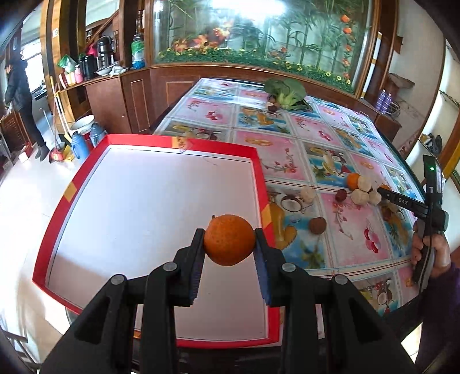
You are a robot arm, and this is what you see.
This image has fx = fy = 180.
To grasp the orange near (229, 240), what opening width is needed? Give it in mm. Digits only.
31

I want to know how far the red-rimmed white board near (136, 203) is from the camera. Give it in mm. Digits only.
201

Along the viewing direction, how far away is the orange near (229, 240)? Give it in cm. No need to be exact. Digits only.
10

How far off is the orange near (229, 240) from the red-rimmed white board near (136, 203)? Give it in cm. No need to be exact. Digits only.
15

